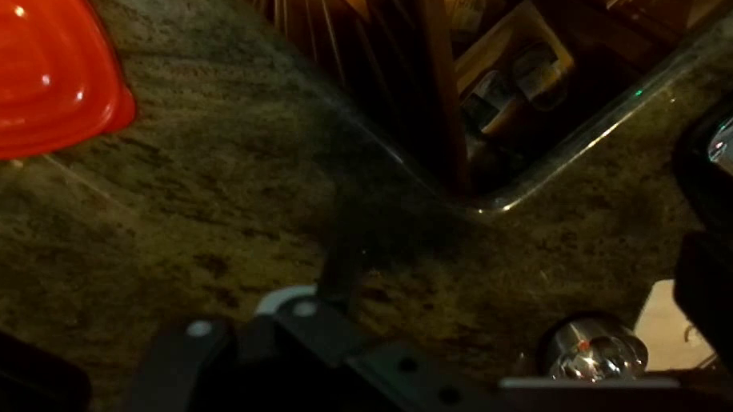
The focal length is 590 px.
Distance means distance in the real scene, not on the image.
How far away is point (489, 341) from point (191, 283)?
1.130ft

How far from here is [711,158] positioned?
518mm

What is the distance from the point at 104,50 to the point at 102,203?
0.481 feet

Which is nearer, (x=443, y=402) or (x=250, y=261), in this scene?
(x=443, y=402)

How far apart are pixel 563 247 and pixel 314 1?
0.550m

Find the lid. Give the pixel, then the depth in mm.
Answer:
(2,49), 454 mm

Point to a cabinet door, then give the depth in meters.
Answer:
(441,60), 0.550 meters

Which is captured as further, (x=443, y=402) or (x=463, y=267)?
(x=463, y=267)

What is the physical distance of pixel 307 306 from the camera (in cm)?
11.7

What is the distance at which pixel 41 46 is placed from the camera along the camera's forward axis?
451mm

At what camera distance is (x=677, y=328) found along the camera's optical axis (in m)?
0.722

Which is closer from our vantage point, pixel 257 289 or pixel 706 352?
pixel 257 289

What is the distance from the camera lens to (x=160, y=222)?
55.2 cm

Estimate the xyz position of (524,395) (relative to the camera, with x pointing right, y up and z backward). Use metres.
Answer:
(0.027, -0.032, -0.098)

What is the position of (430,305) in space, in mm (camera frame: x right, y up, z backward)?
(72, -110, -651)

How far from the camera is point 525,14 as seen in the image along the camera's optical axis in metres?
0.960

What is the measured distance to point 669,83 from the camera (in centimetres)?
53.7

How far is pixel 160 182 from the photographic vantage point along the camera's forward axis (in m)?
0.529

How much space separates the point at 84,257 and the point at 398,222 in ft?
0.968
